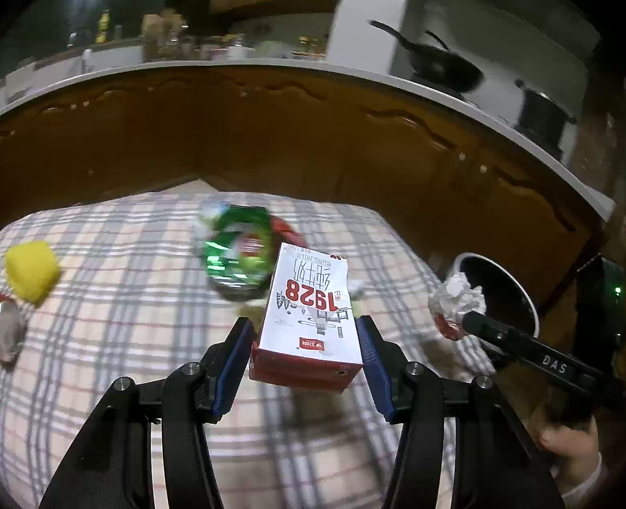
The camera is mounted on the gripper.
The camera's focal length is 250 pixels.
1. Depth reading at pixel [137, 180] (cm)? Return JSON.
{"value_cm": 104.9}
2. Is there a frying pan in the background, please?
Yes, there is.
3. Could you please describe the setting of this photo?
It looks like a kitchen, with a table covered by a plaid cloth in front of a curved counter.
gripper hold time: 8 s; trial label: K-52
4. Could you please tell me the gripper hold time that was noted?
The noted gripper hold time is 8 s.
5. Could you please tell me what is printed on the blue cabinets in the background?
The cabinets are brown, with no visible print.
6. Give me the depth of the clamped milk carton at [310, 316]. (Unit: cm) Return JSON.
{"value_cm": 11.5}
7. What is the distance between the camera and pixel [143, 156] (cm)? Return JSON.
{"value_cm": 100.2}
